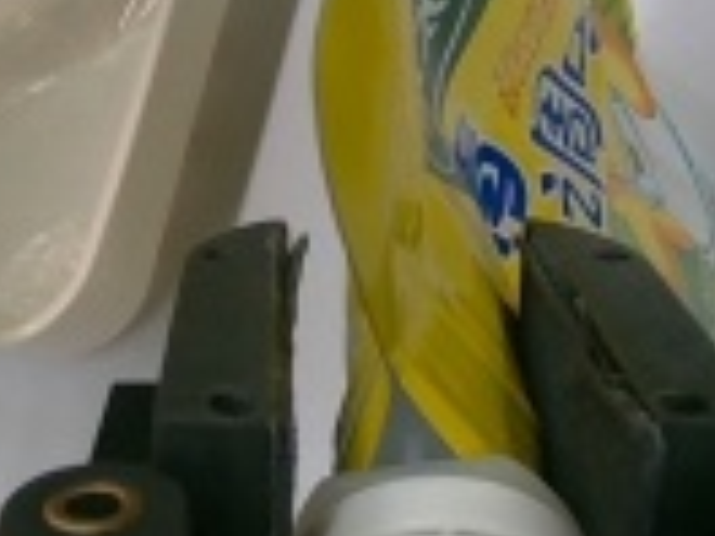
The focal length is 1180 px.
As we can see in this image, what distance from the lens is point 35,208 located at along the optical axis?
290 millimetres

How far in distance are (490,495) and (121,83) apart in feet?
0.75

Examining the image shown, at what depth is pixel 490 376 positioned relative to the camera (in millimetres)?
95

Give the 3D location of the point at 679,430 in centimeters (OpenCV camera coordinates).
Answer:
(2.0, 1.0, 7.6)

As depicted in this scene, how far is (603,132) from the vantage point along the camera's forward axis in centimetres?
15.3

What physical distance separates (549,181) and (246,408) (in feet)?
0.20

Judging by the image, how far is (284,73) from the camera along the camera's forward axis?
0.29m

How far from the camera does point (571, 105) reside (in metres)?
0.14

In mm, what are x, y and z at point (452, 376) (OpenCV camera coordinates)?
(7, 8, 91)

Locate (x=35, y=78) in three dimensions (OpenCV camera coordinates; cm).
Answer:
(-8.3, -4.9, 29.8)

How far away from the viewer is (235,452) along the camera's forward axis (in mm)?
79

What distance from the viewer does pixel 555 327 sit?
0.09 metres

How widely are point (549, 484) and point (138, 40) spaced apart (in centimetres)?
22.5

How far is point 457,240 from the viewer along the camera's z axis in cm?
9.9

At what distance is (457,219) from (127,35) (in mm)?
211

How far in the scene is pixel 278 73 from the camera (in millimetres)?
289
